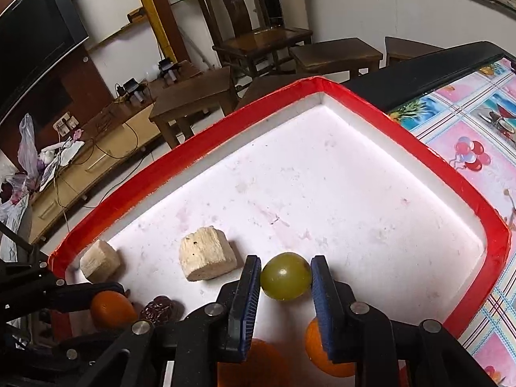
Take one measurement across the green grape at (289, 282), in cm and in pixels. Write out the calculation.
Actual size ≈ 2.3 cm
Opposite edges: (274, 257), (298, 297)
Size in pixels = sqrt((298 - 274)^2 + (297 - 257)^2) = 47 px
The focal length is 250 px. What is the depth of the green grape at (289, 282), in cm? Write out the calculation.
Distance = focal length * actual size / size in pixels = 250 * 2.3 / 47 = 12.2 cm
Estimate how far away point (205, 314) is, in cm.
7.4
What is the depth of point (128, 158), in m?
1.40
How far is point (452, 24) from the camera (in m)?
0.77
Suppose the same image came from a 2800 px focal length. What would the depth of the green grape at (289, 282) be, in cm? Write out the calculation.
Distance = focal length * actual size / size in pixels = 2800 * 2.3 / 47 = 137.0 cm
